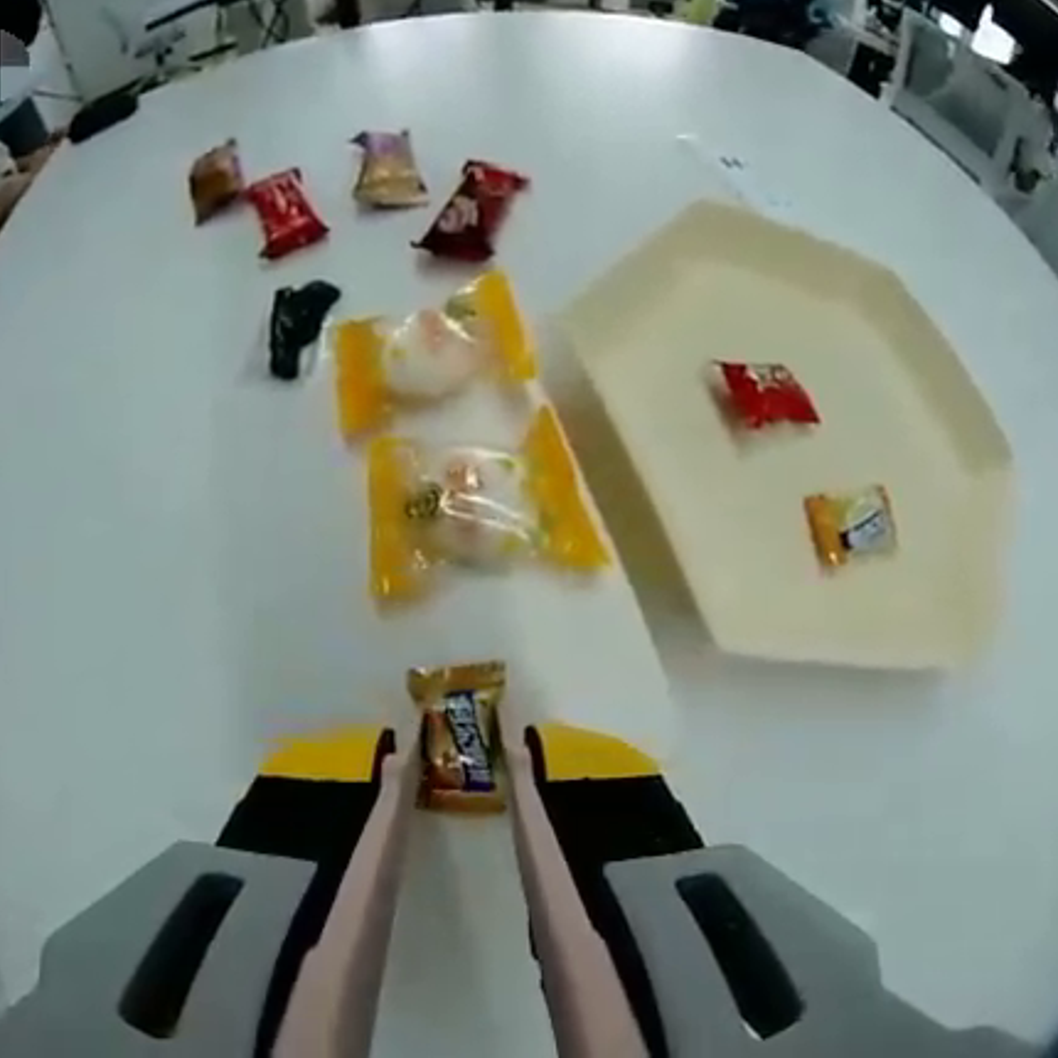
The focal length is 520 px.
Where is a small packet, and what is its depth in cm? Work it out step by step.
Position in the image: (463, 505)
Edges: (369, 519), (578, 487)
Apparent size = √((578 − 369)² + (519 − 487)²) = 211 px
Physical size ≈ 6.4 cm
Distance from the camera = focal length × physical size / apparent size = 520 × 6.4 / 211 = 15.8 cm
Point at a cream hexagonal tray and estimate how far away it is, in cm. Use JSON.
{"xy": [727, 284], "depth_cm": 20.3}
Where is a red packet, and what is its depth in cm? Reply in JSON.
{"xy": [289, 220], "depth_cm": 22.3}
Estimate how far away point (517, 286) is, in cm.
21.1
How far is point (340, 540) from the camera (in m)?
0.163
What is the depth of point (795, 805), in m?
0.117
